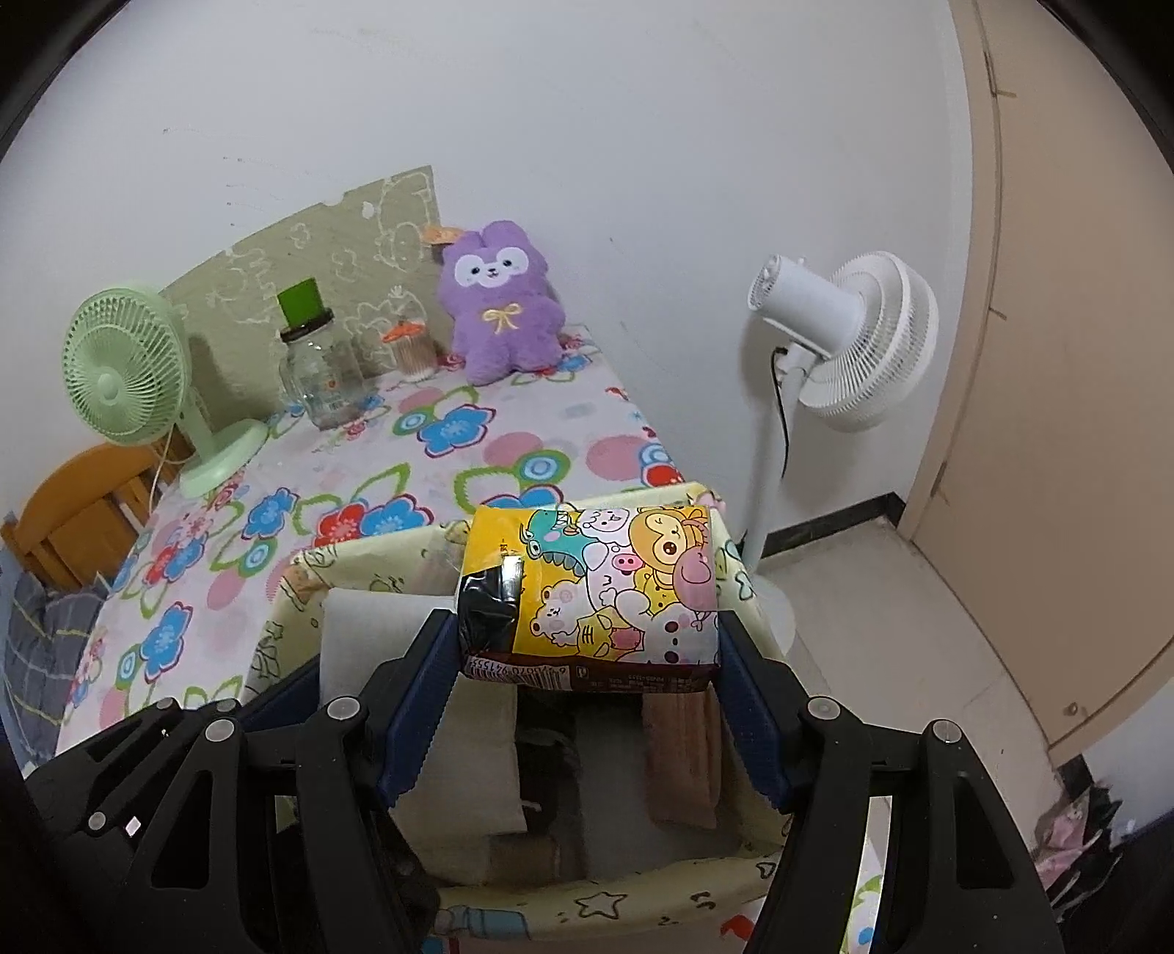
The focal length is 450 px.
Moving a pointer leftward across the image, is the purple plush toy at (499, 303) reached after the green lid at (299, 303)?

no

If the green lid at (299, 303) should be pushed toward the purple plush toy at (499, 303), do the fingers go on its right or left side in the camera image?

left

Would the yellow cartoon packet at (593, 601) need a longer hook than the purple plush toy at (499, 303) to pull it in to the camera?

no

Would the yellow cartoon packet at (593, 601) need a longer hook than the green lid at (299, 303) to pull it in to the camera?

no

